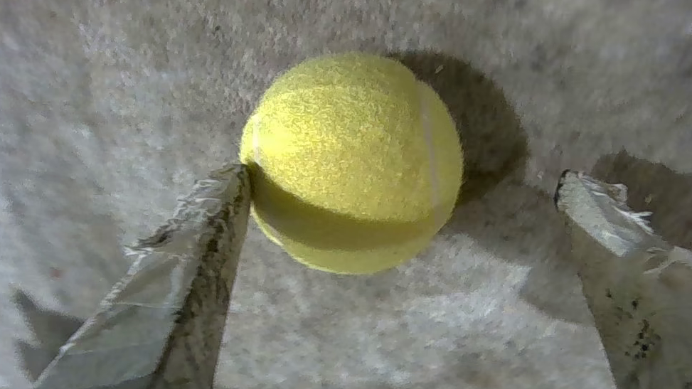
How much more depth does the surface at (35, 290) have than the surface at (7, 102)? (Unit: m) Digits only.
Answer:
0.075
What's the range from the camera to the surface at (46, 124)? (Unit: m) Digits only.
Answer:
0.248
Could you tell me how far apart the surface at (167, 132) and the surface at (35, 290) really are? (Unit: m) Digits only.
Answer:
0.206
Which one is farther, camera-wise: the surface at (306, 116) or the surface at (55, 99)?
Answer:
surface at (55, 99)
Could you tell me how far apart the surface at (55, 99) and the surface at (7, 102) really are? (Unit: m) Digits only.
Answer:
0.040
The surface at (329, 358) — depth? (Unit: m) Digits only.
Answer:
0.226
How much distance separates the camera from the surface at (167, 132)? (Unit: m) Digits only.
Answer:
0.213
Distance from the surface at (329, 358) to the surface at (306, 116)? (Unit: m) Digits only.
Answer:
0.150
